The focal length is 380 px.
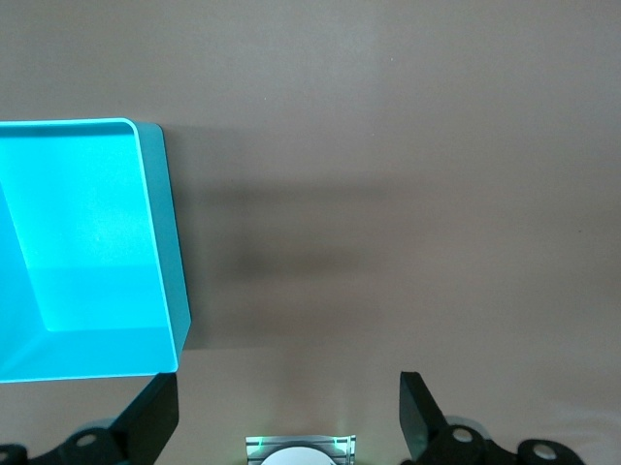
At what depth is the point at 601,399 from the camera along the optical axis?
67.4 cm

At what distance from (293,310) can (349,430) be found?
270 millimetres

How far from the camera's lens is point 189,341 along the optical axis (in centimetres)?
59.7

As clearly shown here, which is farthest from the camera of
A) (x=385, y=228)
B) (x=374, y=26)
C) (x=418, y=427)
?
(x=385, y=228)

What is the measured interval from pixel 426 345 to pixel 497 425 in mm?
237

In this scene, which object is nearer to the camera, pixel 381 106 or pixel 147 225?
pixel 381 106

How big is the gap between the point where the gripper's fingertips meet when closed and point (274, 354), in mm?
469

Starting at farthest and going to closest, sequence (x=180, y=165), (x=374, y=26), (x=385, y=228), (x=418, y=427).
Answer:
1. (x=385, y=228)
2. (x=180, y=165)
3. (x=374, y=26)
4. (x=418, y=427)

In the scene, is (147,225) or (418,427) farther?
(147,225)

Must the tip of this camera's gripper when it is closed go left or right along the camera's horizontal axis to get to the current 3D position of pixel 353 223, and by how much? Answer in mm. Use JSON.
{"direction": "right", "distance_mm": 68}

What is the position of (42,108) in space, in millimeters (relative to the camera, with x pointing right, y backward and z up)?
(-343, -472, 162)

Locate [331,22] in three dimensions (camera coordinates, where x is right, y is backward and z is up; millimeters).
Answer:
(22, -452, 260)

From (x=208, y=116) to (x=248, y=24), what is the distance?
121 mm

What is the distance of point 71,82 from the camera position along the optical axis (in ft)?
1.52

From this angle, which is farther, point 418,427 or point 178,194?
point 178,194

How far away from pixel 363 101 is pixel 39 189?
0.45m

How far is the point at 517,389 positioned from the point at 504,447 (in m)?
0.14

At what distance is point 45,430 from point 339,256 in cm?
59.8

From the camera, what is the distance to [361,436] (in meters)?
0.68

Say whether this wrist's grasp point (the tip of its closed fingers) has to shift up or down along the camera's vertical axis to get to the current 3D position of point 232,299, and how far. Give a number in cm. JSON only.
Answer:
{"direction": "down", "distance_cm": 3.4}

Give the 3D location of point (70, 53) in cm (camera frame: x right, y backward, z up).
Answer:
(-29.5, -45.2, 22.2)

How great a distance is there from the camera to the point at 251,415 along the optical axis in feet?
2.15

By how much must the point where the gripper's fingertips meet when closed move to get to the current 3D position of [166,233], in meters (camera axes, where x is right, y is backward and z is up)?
(-0.178, -0.316, 0.066)

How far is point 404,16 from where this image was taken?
0.45m

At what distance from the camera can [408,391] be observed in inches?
5.29

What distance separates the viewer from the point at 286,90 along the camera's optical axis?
0.48m

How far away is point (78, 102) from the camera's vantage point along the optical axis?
1.544 ft
